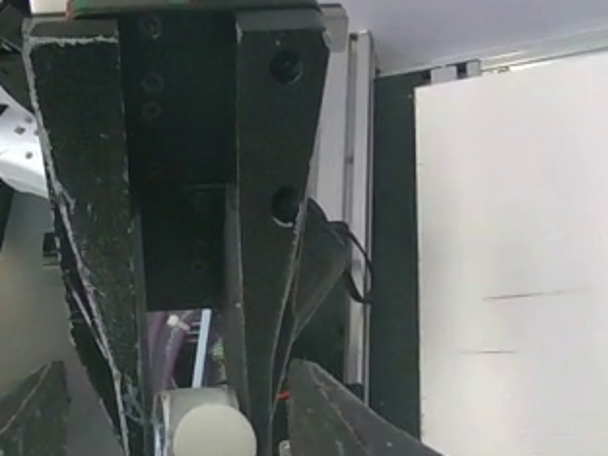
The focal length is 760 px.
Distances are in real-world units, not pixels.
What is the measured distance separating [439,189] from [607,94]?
140 millimetres

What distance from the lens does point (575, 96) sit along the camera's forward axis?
62.5 centimetres

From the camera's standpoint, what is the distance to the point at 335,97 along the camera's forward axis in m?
0.695

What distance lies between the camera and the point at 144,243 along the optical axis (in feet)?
0.702

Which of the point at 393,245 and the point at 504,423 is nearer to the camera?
the point at 504,423

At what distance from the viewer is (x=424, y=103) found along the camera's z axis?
0.667 meters

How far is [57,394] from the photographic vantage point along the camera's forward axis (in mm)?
125

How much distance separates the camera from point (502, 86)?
65.4 centimetres

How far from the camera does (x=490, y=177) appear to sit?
0.602m

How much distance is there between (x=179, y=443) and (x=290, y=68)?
90 mm

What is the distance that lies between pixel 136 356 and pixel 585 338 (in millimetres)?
397

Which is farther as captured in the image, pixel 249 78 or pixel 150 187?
pixel 150 187

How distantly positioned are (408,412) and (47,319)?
32.1cm

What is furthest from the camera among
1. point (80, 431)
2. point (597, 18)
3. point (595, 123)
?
point (597, 18)

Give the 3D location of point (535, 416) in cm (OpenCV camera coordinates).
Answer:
(14.1, 11.7, 48.6)

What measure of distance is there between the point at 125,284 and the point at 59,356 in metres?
0.470

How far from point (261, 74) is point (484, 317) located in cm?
39.3

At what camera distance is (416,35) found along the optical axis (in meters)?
0.713

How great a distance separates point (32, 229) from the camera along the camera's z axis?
707mm

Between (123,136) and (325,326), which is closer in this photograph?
(123,136)

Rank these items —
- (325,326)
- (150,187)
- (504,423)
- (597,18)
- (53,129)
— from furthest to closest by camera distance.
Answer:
(597,18) > (325,326) > (504,423) > (150,187) > (53,129)

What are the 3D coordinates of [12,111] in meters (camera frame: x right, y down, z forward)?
(-0.202, -0.082, 0.510)

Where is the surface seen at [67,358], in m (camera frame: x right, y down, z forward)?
(-0.197, 0.108, 0.607)
